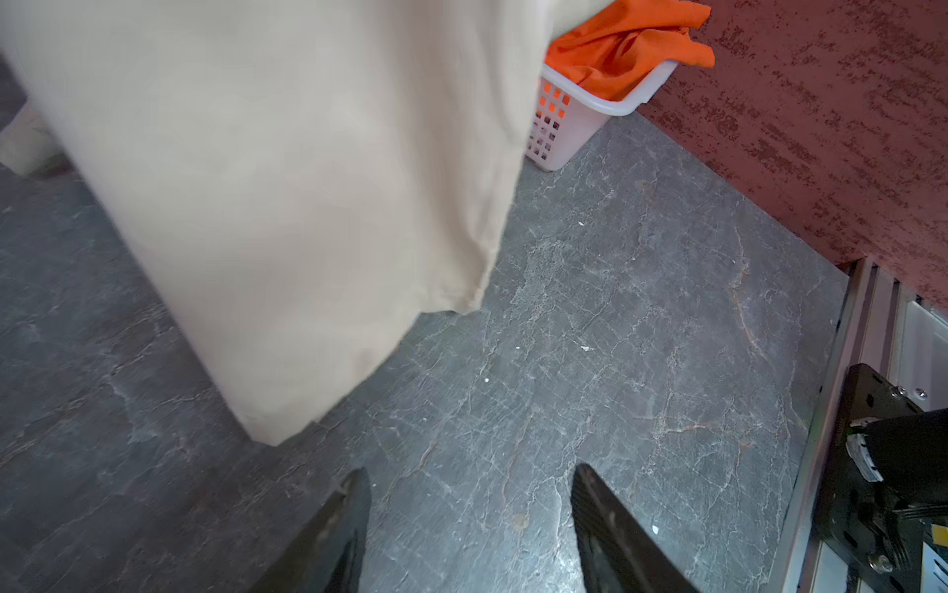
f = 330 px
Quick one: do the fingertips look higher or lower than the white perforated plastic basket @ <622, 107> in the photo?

lower

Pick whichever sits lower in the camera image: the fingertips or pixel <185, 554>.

pixel <185, 554>

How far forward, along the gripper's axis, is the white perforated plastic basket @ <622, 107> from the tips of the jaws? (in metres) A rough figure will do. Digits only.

0.26

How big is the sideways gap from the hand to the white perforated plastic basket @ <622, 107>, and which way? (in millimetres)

right: 136

